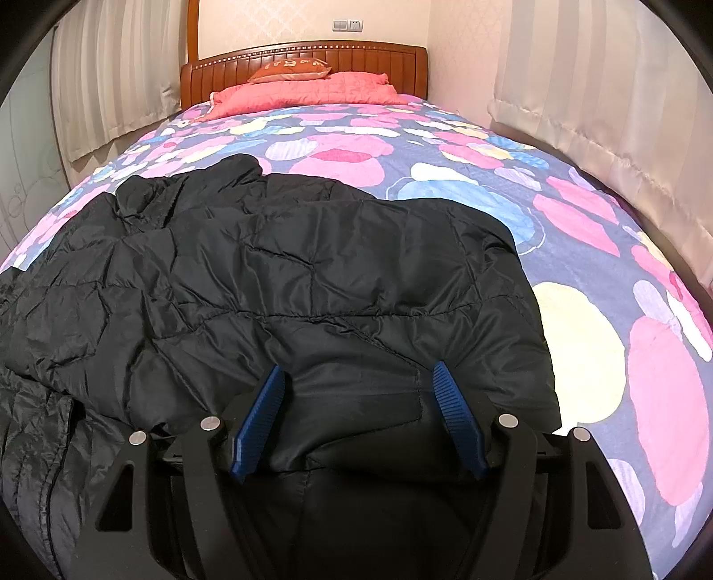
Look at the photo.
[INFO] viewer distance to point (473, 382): 10.8 centimeters
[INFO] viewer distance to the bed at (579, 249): 21.0 centimeters
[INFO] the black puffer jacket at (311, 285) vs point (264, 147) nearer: The black puffer jacket at (311, 285)
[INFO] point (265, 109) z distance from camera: 88.7 centimeters
